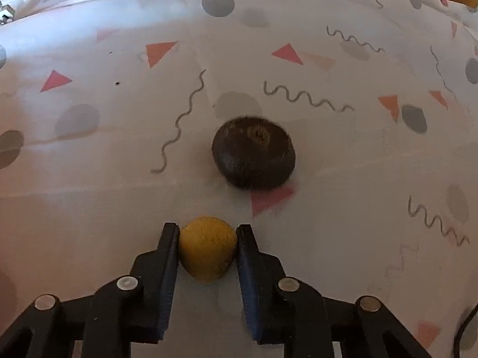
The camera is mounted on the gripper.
Q: Which is the closer of the two, the yellow fruit at (208, 252) or the dark fruit at (253, 157)? Tell me briefly.
A: That would be the yellow fruit.
Q: From this photo, how wide is the dark fruit at (253, 157)? (in cm) Tell me briefly.
A: Maybe 4.2 centimeters.
Q: Kindly provide the distance between the yellow fruit at (208, 252) and the cloth at (341, 206). (in cm) Tell me briefly.
A: I get 8.3 centimeters.
